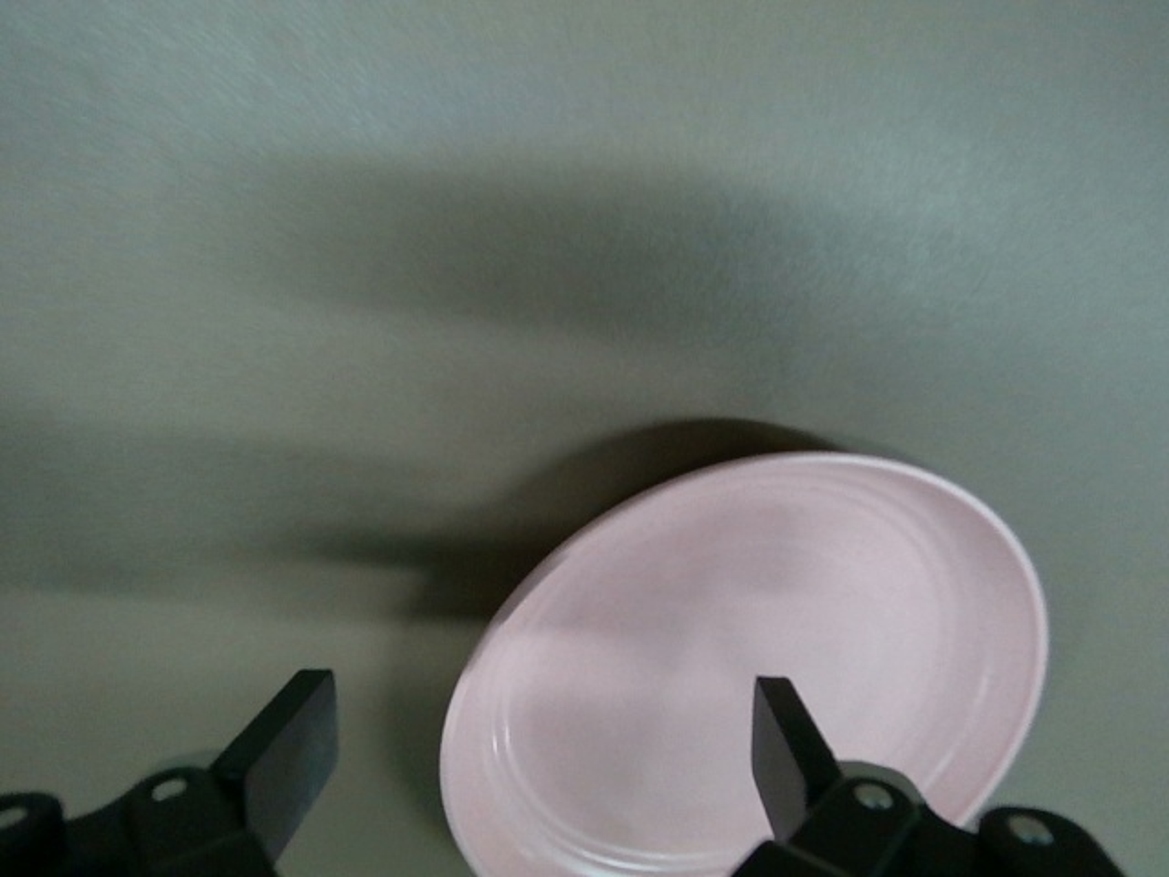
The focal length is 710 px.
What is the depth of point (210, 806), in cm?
10.4
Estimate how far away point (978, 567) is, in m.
0.233
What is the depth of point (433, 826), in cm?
24.3
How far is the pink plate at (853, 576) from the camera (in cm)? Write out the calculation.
Physical span ≈ 19.2 cm
Edge pixels: (445, 733), (1042, 598)
Span in the image = √((1042 - 445)² + (733 - 598)²) = 612 px
Distance = focal length · physical span / span in the image = 710 · 19.2 / 612 = 22.3 cm
